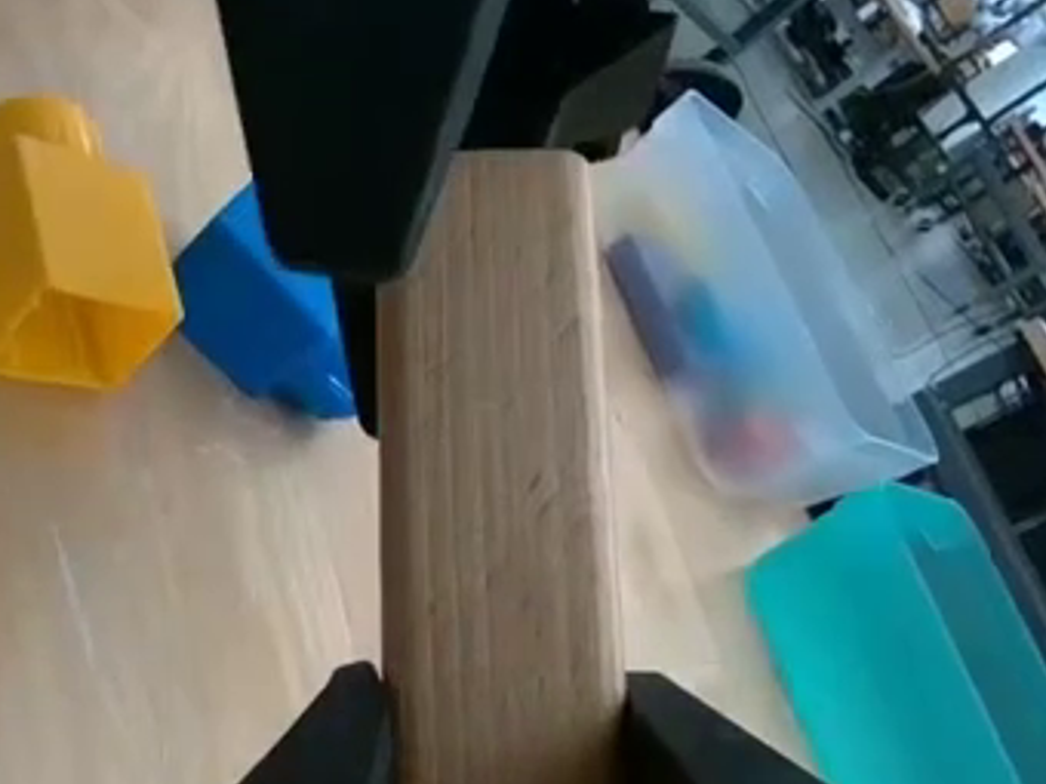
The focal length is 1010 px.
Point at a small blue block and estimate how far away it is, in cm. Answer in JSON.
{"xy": [259, 315], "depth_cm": 23.8}
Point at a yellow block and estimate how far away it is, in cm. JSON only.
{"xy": [63, 250], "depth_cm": 18.8}
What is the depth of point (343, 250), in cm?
8.0
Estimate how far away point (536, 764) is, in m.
0.095
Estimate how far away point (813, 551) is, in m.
0.395
